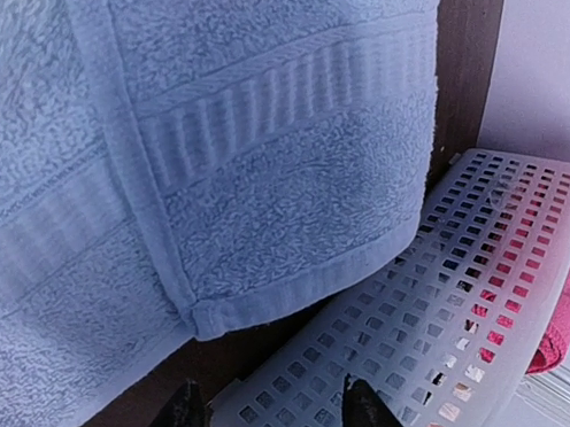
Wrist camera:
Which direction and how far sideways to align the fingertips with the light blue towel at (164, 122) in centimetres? 2.4 centimetres to the left.
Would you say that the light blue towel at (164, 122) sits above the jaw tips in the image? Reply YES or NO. YES.
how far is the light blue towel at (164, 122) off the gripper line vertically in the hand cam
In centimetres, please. 6.8 centimetres up.
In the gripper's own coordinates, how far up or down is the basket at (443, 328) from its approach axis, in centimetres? 3.7 centimetres down.
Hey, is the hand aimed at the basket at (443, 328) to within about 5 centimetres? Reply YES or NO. NO.
